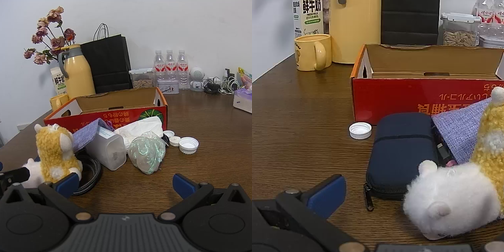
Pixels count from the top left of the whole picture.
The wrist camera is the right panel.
The camera is separated from the navy pouch at 397,155 by 25.5 cm.
Along the viewing axis, the wood table at 261,132 lies beyond the purple cloth at 461,129 by 9.7 cm.
The camera depth at the surface at 308,215 is 8.2 cm.
From the viewpoint of this photo, the red box at 454,95 is 32.6 cm away.
The real-world distance between the wood table at 261,132 and the surface at 382,148 is approximately 20.2 cm.
From the viewpoint of this photo, the surface at 456,190 is 16.6 cm away.
Relative to the camera, the surface at 382,148 sits at a depth of 26.9 cm.
The actual distance between the navy pouch at 397,155 and the surface at 366,189 is close to 4.8 cm.
